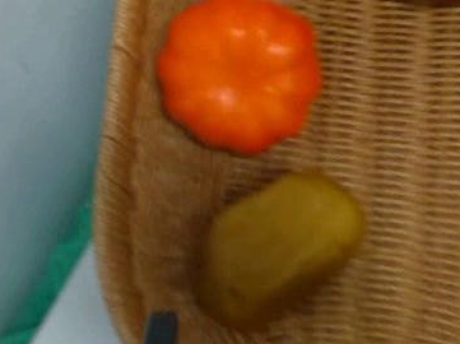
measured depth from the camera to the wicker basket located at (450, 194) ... 40.8 centimeters
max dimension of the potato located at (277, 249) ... 9.2 centimeters
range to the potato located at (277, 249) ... 37.3 centimeters
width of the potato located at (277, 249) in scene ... 6.0 centimeters
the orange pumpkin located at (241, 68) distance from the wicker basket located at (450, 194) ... 12.9 centimeters
